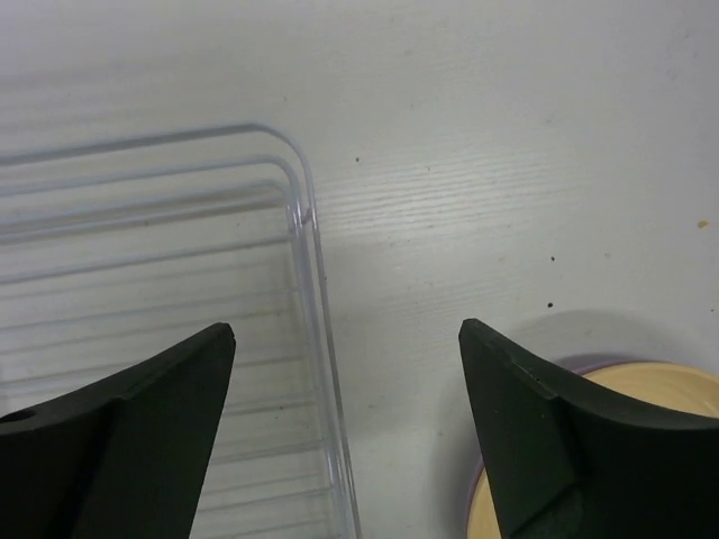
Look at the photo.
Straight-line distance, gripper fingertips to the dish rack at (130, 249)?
It's 18.2 cm.

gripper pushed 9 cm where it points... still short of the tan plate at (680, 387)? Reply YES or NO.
NO

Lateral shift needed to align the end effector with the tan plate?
It's 20.2 cm to the right.

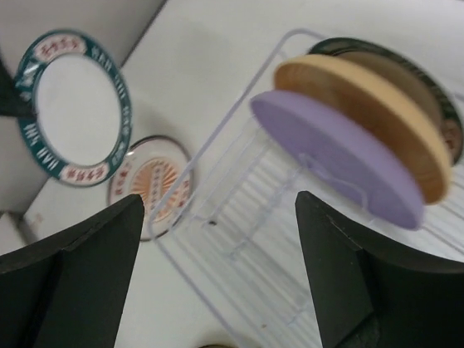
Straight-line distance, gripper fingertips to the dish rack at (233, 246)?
It's 32.8 cm.

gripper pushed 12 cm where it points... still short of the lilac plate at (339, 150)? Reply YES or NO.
NO

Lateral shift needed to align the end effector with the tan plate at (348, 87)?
It's 9.7 cm to the right.

